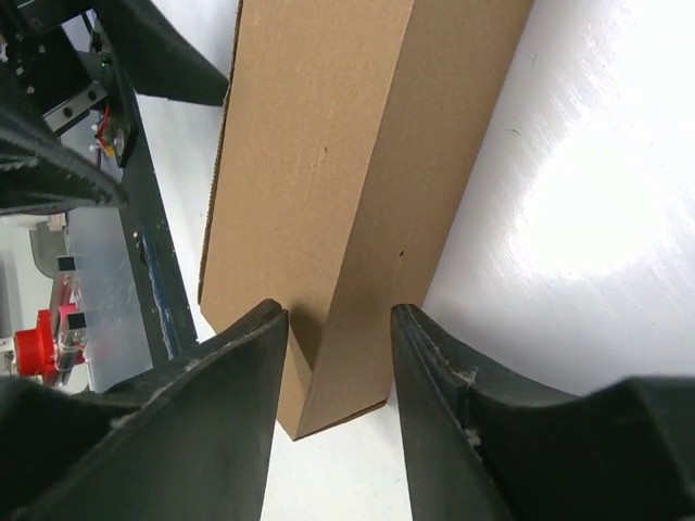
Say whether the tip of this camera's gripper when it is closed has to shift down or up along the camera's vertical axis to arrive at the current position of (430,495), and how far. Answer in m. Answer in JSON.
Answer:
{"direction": "down", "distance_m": 0.031}

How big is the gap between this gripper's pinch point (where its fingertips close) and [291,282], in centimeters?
2.0

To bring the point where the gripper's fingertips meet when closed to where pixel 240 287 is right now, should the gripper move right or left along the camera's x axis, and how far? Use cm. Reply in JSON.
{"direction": "left", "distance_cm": 4.3}

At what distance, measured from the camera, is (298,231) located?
0.487 ft

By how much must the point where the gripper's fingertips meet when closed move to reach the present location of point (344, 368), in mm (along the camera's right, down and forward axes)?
(2, 22, 8)

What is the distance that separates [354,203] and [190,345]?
0.994 feet

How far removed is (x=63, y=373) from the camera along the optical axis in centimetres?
93.3

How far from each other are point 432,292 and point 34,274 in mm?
1900

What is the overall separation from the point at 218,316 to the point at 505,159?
0.14 m

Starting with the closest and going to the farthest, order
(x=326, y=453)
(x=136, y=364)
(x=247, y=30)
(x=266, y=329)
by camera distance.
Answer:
(x=266, y=329) < (x=247, y=30) < (x=326, y=453) < (x=136, y=364)

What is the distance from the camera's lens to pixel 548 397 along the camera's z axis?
64mm

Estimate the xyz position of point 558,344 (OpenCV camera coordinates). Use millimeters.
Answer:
(67, 27, 133)

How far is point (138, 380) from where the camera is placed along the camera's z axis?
7.7 centimetres

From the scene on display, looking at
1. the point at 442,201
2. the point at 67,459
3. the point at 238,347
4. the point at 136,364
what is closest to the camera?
the point at 67,459

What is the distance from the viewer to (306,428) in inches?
6.32

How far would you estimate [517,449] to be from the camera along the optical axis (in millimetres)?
50

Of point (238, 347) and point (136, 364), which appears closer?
point (238, 347)

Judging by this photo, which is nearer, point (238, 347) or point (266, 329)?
point (238, 347)

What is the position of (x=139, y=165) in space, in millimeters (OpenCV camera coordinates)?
(-220, -98, 454)

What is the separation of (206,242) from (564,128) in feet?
0.53

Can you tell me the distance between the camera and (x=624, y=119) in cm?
11.5

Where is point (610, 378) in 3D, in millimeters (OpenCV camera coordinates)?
(77, 35, 122)

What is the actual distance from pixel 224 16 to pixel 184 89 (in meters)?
0.07

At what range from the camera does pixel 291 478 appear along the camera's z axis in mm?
261

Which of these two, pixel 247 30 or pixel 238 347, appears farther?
pixel 247 30

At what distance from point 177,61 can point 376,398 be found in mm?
215

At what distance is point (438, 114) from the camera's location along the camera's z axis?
124 mm
